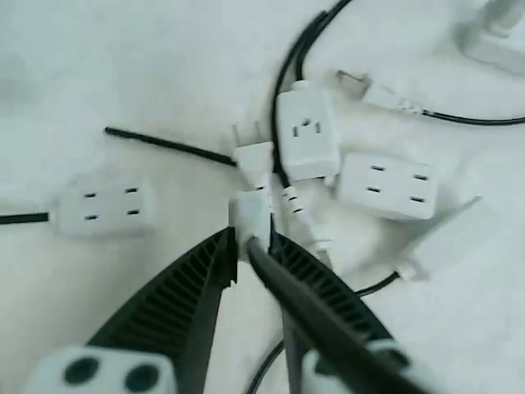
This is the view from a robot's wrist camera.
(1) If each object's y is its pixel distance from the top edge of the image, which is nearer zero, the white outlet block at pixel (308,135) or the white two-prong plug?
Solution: the white outlet block
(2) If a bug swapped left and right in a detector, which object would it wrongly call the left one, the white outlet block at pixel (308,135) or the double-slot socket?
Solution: the double-slot socket
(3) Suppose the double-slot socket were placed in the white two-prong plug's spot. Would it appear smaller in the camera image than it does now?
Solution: no
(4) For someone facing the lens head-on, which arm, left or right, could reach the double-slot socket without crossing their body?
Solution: left
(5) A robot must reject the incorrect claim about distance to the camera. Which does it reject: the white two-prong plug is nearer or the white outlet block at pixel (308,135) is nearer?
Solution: the white outlet block is nearer
